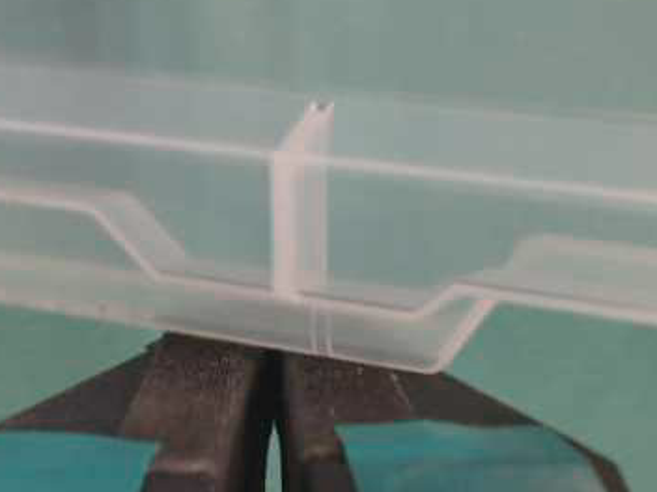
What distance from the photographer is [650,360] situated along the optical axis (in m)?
0.220

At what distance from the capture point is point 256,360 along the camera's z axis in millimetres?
118

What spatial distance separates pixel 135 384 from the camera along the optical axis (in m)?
0.106

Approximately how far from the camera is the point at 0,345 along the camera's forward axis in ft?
0.665

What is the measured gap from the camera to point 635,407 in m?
0.224

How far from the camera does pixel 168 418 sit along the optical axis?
98mm

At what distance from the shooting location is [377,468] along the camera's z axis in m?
0.086

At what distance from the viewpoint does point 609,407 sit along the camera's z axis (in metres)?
0.223

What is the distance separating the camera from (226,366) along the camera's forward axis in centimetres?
11.3
